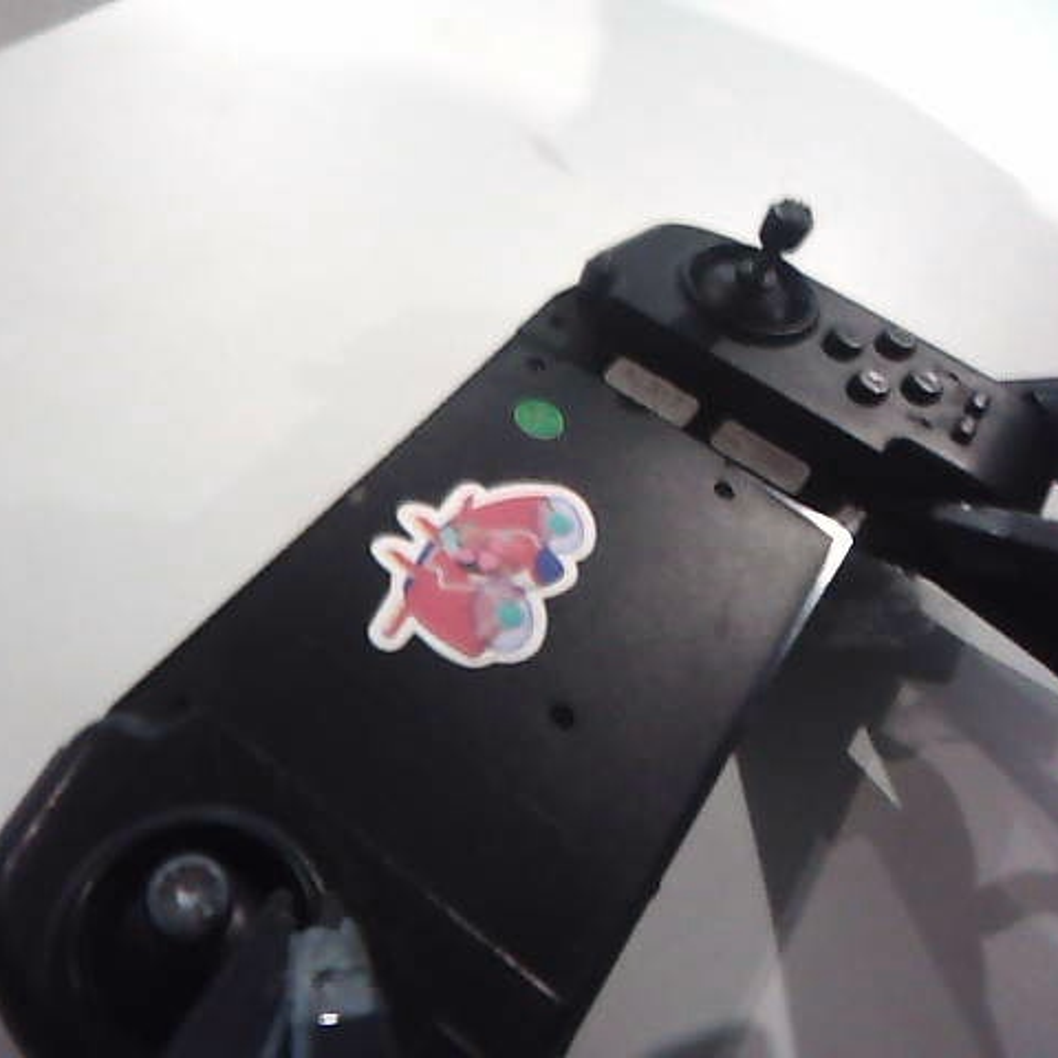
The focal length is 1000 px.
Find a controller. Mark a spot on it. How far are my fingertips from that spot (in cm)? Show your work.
Where the fingertips would meet: at (300, 932), depth: about 9.5 cm
Controller: at (382, 821), depth: about 14.8 cm
Ahead = object depth - fingertip depth = 14.8 - 9.5 = 5.3 cm
Right of the fingertips: about 0.7 cm
Down from the fingertips: about 0.5 cm
Distance = sqrt(ahead^2 + right^2 + down^2) = sqrt(5.3^2 + 0.7^2 + 0.5^2) = 5.4 cm
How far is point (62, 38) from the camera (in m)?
0.264
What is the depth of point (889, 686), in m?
0.229
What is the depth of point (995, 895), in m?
0.208
